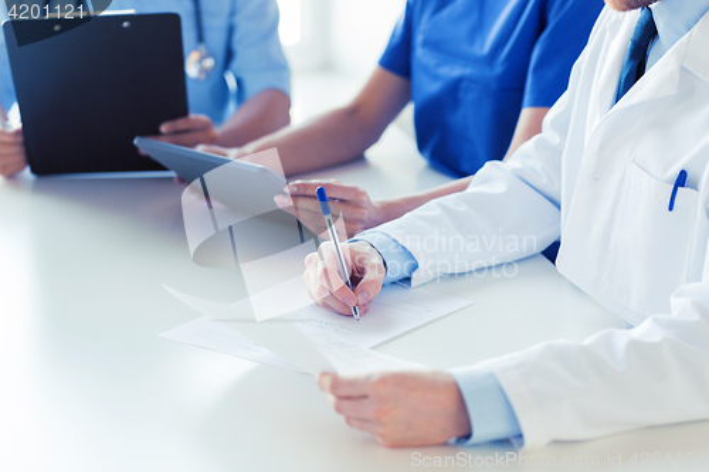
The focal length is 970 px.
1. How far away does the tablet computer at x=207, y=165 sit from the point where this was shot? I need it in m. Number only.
1.144
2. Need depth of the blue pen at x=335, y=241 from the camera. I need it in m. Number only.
0.965
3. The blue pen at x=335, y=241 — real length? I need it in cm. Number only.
13.9
